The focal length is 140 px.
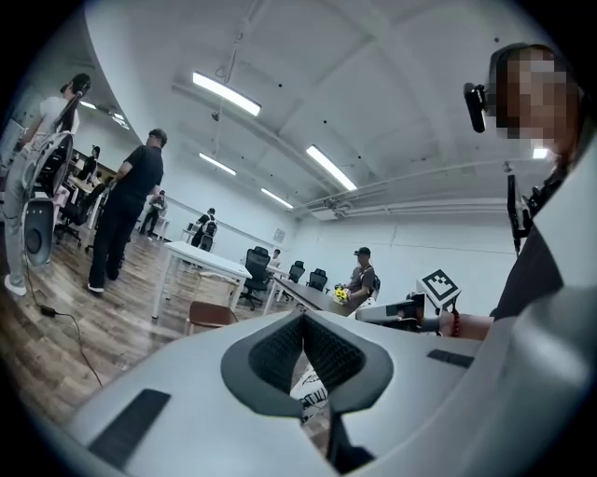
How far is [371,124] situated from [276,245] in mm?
5364

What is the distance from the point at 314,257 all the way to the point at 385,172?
329.2cm

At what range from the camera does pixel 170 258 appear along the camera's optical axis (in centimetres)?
103.8

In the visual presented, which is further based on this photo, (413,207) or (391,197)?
(391,197)

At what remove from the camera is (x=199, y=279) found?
103.5 cm

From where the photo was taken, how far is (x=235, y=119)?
2438mm

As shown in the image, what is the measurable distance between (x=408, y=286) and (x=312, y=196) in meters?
3.988

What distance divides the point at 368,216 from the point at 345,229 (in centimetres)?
80.5

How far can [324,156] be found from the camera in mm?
2185

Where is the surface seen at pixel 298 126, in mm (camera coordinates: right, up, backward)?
(-61, 2466, -2557)

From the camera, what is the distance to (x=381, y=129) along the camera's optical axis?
2.039 m

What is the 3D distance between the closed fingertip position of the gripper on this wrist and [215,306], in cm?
140.8

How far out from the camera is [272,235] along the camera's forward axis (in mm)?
6117

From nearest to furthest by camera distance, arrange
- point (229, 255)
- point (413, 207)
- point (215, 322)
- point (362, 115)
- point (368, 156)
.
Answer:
point (215, 322) < point (362, 115) < point (413, 207) < point (368, 156) < point (229, 255)

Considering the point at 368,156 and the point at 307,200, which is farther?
the point at 307,200

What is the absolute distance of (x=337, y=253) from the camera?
160.98 inches

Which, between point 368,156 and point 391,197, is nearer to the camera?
point 368,156

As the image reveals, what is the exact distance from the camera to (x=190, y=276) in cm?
246.6

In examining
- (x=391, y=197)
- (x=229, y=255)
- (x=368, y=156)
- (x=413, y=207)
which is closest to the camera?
(x=413, y=207)

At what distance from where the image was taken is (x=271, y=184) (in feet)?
15.234

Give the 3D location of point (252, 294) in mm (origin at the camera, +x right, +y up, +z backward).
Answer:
(-1056, -1185, -2887)

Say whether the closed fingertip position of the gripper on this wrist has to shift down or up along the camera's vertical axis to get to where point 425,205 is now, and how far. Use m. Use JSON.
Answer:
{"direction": "up", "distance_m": 0.713}

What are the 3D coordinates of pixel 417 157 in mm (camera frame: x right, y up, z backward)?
(2402, 1713, -2183)

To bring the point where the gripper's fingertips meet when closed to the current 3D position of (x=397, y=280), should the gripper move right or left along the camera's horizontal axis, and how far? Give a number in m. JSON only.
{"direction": "right", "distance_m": 1.953}

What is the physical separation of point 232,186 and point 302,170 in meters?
3.095

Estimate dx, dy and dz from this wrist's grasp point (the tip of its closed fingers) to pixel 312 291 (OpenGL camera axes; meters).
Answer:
(0.157, -0.699, -1.923)

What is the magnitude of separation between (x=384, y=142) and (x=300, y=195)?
3.413m
